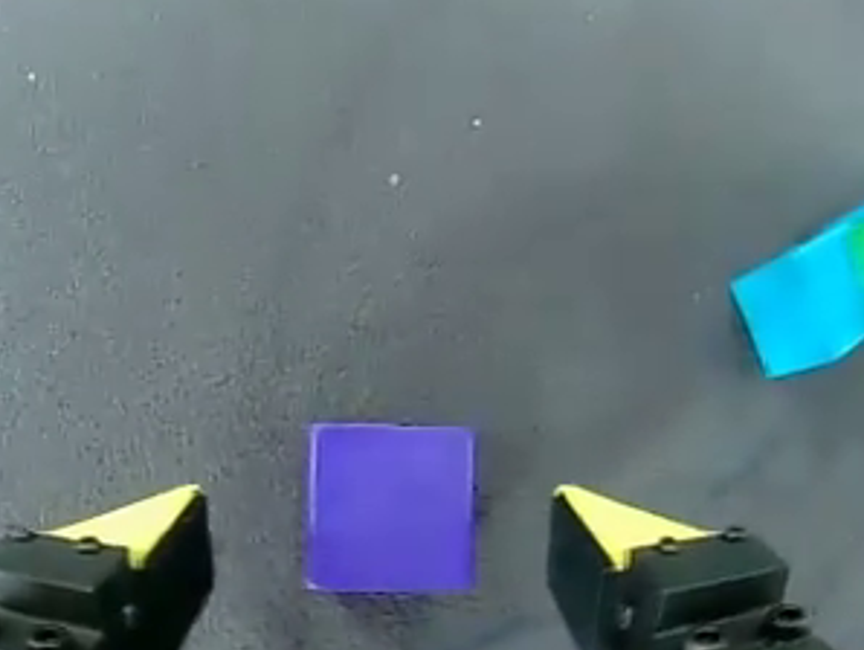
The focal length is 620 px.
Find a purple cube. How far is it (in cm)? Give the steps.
Pixel: (389, 503)
Endpoints: (305, 507), (474, 507)
Size in the image = 474 − 305 = 169 px
Actual size ≈ 2.9 cm
Distance = focal length × actual size / size in the image = 620 × 2.9 / 169 = 10.6 cm
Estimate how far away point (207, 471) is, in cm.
12.3
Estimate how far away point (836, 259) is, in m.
0.127
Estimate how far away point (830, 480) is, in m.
0.139
